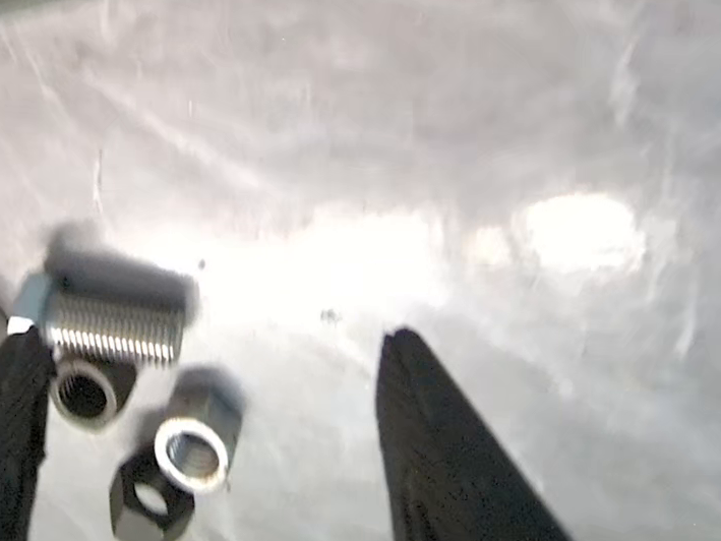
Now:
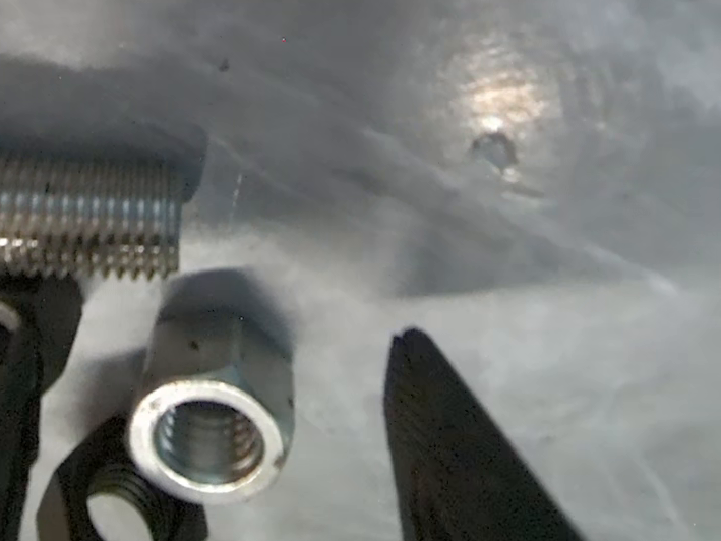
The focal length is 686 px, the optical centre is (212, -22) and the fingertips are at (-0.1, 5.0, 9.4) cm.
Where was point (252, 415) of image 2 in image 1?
[214, 444]
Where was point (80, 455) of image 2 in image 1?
[132, 461]
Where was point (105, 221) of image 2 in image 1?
[147, 334]
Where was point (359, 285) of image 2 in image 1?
[271, 379]
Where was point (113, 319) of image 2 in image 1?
[150, 386]
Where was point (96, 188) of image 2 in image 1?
[143, 317]
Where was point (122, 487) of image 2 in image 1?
[153, 482]
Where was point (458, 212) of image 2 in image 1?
[316, 346]
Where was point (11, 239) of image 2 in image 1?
[103, 338]
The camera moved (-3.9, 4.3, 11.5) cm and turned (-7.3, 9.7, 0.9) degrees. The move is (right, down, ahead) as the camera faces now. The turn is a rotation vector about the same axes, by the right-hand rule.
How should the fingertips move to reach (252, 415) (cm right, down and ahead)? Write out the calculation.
In image 1: (214, 444)
Lens distortion: small
With the camera's turn undone = (214, 444) rotated by (7.3, -9.7, -0.9) degrees = (107, 331)
Shift in x = 107 - 252 = -145 px
Pixels from centre = 107 - 212 = -105 px
Depth = (focal length * move right - pixels from centre * move ahead) / shift = (686 * (-3.9) - (-105) * 11.5) / (-145) = (-2675.4 - (-1207.5)) / (-145) = -1467.9 / (-145) = 10.1 cm
Right of the camera ~ 0.6 cm
Down from the camera ~ 6.0 cm
From the fingertips = (right, down, depth) - fingertips = (0.6, 6.0, 10.1) - (-0.1, 5.0, 9.4) = (0.7, 1.0, 0.7) cm
Would closing now pinch that exact spot? maybe
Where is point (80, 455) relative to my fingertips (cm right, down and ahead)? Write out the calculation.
In image 1: (132, 461)
Lens distortion: small, but non-square pixels can throw off triangulation
Depth by eye ~ 10.9 cm
Right of the camera ~ -2.1 cm
Down from the camera ~ 7.1 cm
From the fingertips = (right, down, depth) - fingertips = (-2.1, 7.1, 10.9) - (-0.1, 5.0, 9.4) = (-2.0, 2.1, 1.5) cm
Would closing now pinch that exact spot? no
